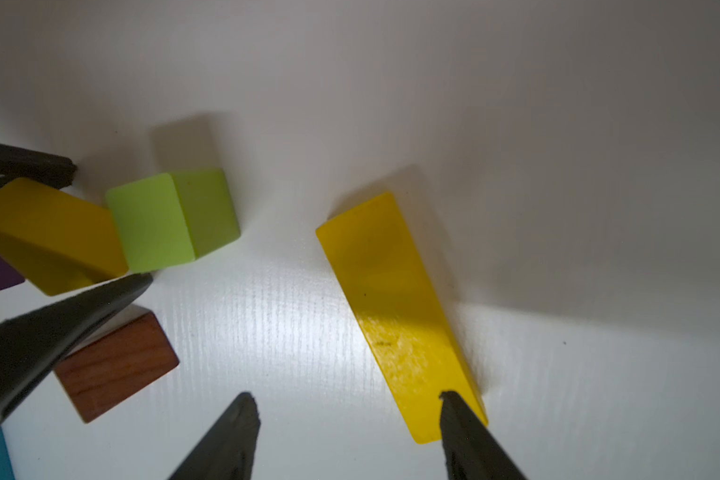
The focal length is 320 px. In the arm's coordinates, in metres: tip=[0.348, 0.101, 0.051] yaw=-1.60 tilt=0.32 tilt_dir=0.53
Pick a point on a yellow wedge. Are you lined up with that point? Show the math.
Yellow wedge: pixel (397, 307)
Where the gripper would land: (362, 336)
Gap right in the image ≈ 0.014 m
Gap up in the image ≈ 0.021 m
Image right, in the arm's axes = (cos(yaw), sin(yaw)) = (cos(-1.60), sin(-1.60)) = (-0.029, -1.000)
Image up, in the arm's axes = (-sin(yaw), cos(yaw)) = (1.000, -0.029)
Move = gap right · image right + gap up · image up = 0.014 · (-0.029, -1.000) + 0.021 · (1.000, -0.029) = (0.021, -0.015) m
New position = tip + move = (0.348, 0.101) + (0.021, -0.015) = (0.369, 0.086) m
Distance to move = √(0.021² + (-0.015)²) = 0.026 m
Lined up (within 0.02 m)? 0.026 ≥ 0.02, so no
